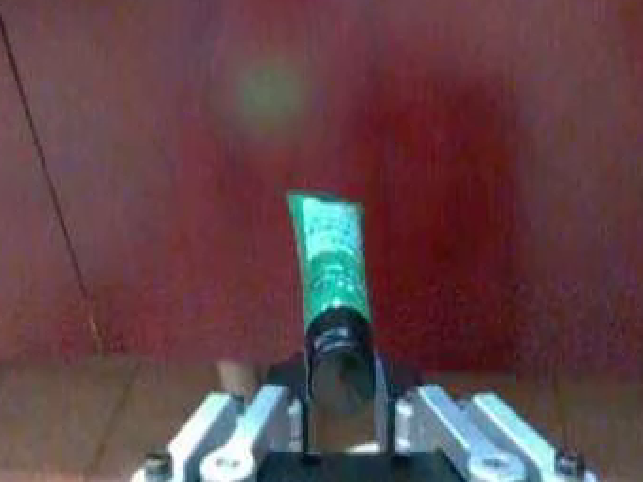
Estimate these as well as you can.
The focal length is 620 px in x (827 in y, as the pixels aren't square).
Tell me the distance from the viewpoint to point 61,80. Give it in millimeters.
506 mm

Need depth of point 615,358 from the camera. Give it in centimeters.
53.4 cm

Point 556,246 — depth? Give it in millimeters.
495 mm

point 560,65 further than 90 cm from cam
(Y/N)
N

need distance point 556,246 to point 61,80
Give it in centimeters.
41.9 cm

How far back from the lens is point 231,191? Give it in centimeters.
52.6 cm

